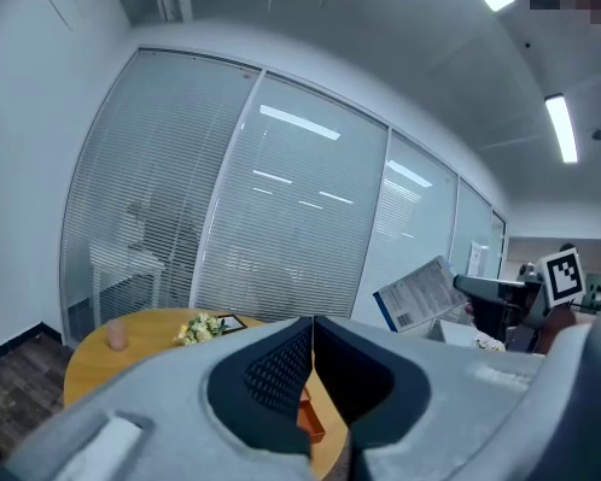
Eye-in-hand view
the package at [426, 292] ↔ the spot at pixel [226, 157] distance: 118.5 centimeters.
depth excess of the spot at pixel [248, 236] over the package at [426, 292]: 86.8 centimeters.
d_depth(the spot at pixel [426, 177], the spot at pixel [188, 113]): 54.6 centimeters.
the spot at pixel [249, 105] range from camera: 103.3 centimeters.
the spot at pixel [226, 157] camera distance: 102.9 centimeters.
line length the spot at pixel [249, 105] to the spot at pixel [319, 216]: 90.6 centimeters.
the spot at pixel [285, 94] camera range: 109.3 centimeters.
